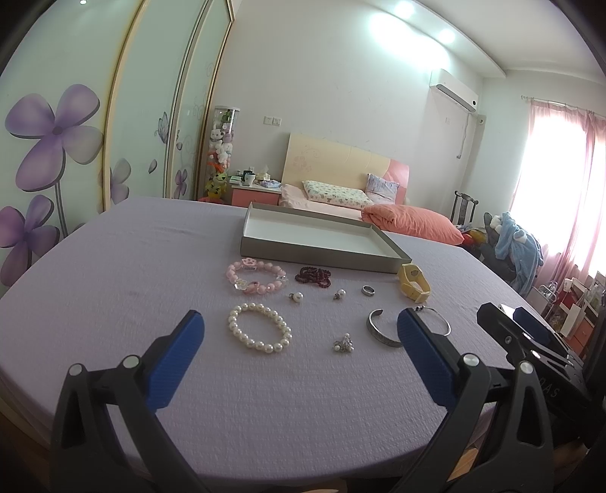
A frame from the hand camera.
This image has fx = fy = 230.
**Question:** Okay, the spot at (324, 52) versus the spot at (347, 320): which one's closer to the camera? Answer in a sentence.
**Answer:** It looks like the spot at (347, 320) is nearer.

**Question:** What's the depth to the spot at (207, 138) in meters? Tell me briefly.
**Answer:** Approximately 1.98 m.

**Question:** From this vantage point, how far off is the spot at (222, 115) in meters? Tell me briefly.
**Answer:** 1.86 m from the camera.

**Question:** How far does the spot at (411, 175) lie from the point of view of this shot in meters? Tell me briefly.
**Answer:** 2.62 m.

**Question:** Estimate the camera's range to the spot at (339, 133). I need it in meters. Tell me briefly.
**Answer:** 2.29 m from the camera.

